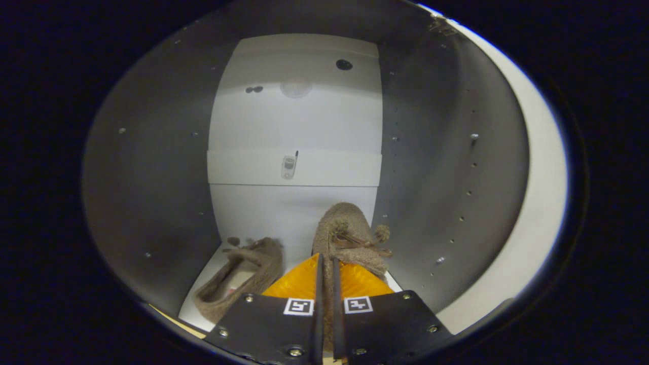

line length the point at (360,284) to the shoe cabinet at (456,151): 16.7 cm.
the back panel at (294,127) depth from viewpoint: 28.0 cm.
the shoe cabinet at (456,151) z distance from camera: 13.2 cm.
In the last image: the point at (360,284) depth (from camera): 9.0 cm.
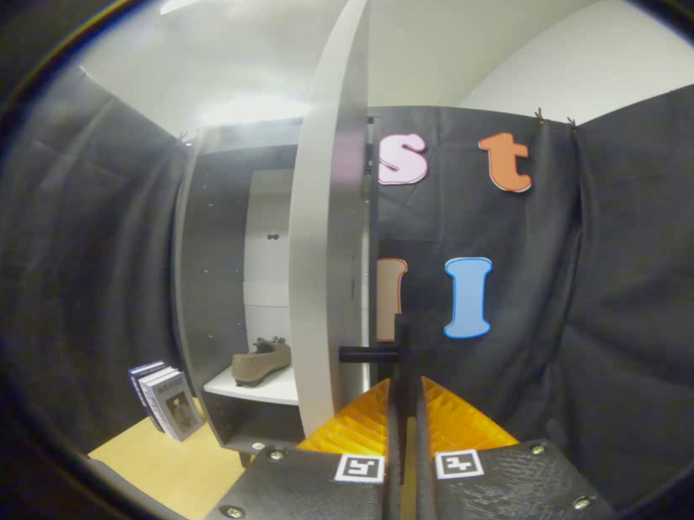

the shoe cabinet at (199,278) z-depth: 53.5 cm.
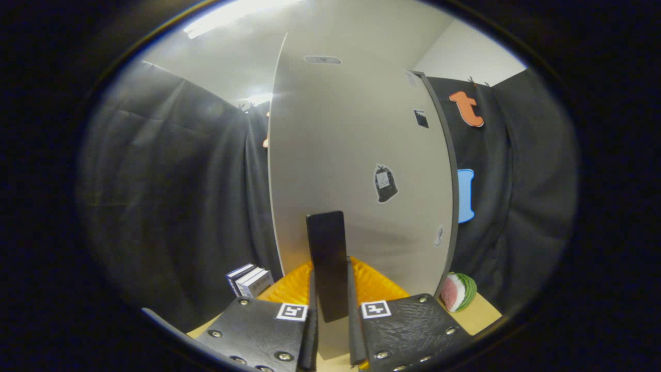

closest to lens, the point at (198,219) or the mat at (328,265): The mat at (328,265).
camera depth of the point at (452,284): 44.2 cm.
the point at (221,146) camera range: 68.5 cm.
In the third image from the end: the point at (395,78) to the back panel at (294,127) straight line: 22.3 cm.
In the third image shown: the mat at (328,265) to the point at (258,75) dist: 147.2 cm.
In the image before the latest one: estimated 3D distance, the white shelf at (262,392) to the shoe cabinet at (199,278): 29.5 cm.
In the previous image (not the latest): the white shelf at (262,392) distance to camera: 47.6 cm.
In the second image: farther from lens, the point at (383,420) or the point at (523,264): The point at (523,264).
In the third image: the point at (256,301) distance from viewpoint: 6.4 cm.
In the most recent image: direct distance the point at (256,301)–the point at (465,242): 90.3 cm.
